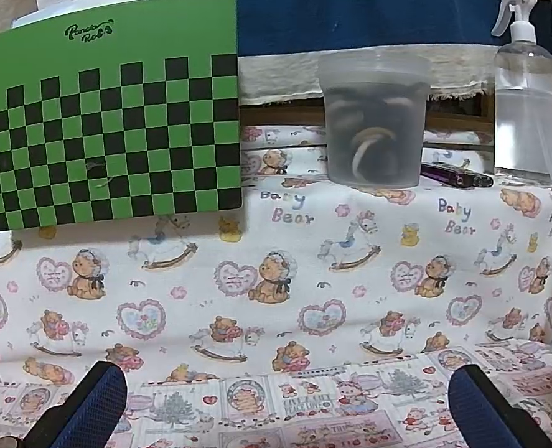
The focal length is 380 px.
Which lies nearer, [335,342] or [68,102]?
[68,102]

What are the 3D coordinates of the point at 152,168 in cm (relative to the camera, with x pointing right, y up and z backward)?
(-7.2, 3.3, -21.3)

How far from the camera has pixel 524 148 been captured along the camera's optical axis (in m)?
0.318

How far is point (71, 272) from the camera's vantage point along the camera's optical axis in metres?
0.240

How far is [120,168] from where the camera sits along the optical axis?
210 millimetres

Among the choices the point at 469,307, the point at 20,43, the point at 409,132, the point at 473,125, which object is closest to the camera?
the point at 20,43

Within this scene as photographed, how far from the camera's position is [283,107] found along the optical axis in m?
0.365

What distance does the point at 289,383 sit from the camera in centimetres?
26.8

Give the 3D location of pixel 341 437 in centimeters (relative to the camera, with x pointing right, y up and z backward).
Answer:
(4.1, -13.4, -21.2)

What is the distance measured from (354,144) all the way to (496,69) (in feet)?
0.632

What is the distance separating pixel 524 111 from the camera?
0.301 m

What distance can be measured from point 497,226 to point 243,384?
23.7cm

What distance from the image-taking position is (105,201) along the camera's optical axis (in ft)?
0.702

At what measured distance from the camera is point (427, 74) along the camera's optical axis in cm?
26.0

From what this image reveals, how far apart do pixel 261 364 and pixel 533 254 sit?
0.854 ft

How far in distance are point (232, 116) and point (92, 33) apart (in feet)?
0.326

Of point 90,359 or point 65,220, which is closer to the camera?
point 65,220

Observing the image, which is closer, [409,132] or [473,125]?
[409,132]

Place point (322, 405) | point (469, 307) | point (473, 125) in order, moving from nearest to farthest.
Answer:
point (322, 405) < point (469, 307) < point (473, 125)

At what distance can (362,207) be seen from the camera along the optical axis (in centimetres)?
26.2

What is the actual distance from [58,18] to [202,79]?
10.1 centimetres

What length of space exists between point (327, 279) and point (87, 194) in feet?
0.565

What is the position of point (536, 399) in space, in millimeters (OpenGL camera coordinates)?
(193, -126, -212)
